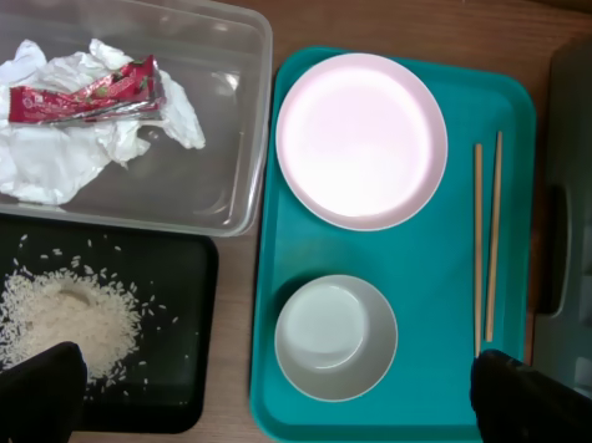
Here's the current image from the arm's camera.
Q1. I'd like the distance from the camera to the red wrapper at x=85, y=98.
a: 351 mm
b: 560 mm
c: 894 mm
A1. a

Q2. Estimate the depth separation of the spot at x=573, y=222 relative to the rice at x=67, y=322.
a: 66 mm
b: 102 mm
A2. a

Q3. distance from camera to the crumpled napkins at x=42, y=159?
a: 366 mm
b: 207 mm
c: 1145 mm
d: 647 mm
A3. a

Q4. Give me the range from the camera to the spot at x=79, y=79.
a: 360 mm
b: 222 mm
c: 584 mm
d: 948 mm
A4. a

